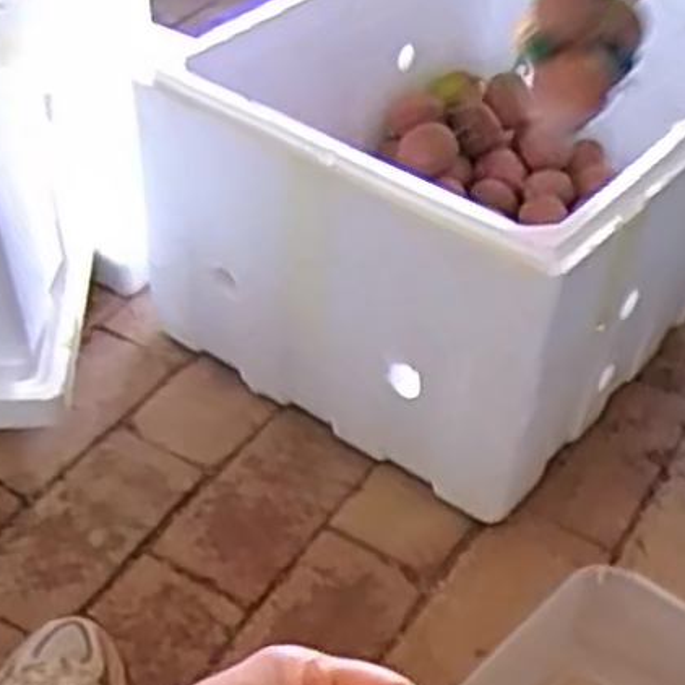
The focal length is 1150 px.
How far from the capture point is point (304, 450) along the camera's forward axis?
1.136 m

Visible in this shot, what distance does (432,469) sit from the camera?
108.0cm

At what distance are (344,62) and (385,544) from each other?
0.517 m

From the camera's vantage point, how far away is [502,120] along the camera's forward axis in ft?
4.731

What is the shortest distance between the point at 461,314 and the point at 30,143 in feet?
1.393

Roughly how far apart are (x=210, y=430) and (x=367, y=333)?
20.7cm

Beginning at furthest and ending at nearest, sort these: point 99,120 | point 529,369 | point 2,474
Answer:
point 99,120 → point 2,474 → point 529,369

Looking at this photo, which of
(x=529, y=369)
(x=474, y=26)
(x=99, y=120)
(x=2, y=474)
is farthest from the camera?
(x=474, y=26)

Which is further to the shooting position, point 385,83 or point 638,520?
point 385,83

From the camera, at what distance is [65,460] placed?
109.6cm

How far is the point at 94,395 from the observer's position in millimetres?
1153

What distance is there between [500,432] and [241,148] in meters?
0.337

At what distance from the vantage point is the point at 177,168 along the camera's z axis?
1.083 meters

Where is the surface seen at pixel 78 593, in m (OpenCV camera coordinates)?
(-0.236, 0.224, 1.013)

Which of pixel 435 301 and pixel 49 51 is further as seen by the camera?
pixel 49 51

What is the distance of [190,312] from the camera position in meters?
1.188

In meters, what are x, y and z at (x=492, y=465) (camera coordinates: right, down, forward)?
(0.136, 0.111, 1.039)

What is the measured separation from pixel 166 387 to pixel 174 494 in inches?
5.52

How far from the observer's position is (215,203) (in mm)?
1084

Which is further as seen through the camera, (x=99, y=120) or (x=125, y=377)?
(x=99, y=120)

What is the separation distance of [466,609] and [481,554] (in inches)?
2.50

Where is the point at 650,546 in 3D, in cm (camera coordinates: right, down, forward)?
(28.6, 19.0, 107.1)

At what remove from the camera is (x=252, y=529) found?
1.076 meters
